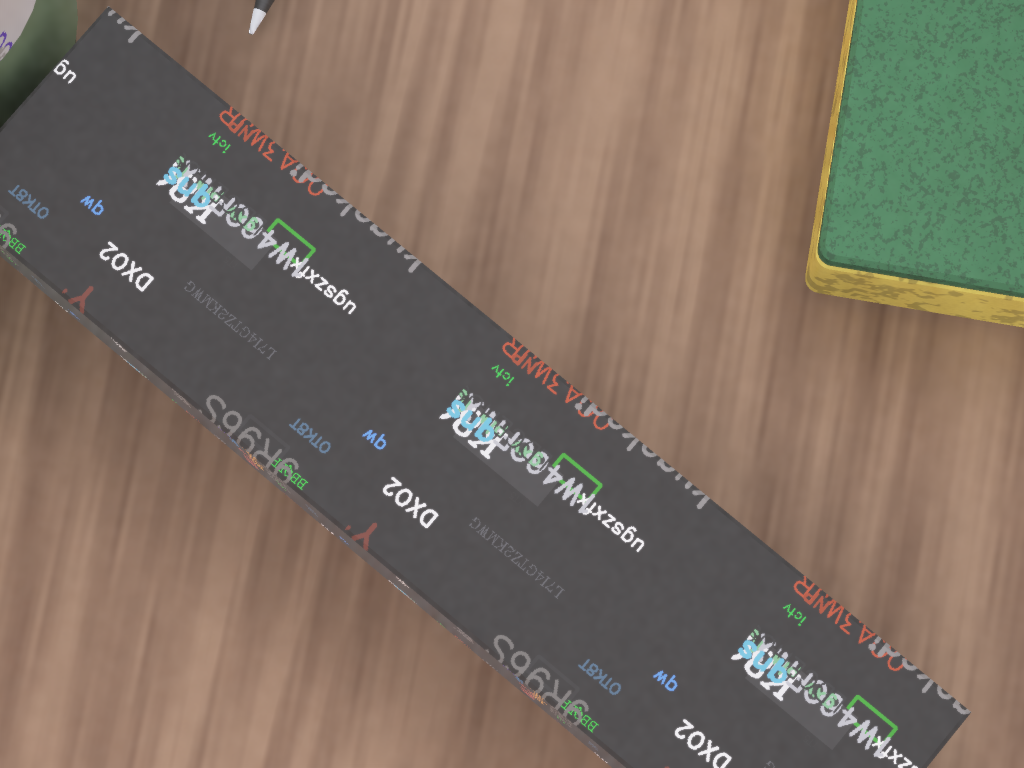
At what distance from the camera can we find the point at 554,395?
520 millimetres

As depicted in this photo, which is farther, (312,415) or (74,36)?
(74,36)

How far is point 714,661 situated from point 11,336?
152mm

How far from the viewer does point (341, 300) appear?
523mm

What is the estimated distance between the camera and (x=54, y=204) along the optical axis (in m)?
0.527

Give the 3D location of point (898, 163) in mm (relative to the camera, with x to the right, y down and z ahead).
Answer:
(71, -40, 532)

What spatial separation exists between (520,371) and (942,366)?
89mm

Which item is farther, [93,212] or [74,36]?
[74,36]

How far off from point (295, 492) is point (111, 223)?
2.33 inches

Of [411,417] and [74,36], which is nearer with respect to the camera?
[411,417]

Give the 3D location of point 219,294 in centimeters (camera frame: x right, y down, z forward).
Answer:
(-5.3, -1.6, 52.4)

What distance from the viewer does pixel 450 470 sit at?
518mm

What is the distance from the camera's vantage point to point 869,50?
0.535 meters

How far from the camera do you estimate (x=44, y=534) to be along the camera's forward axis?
1.818ft

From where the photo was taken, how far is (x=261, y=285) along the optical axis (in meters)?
0.524

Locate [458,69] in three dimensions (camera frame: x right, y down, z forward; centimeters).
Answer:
(-1.0, -6.1, 56.9)

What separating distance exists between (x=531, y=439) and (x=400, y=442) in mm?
23

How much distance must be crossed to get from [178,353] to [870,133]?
132 millimetres

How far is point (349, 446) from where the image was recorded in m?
0.519

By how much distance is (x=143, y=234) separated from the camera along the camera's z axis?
526mm

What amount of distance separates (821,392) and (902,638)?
49mm
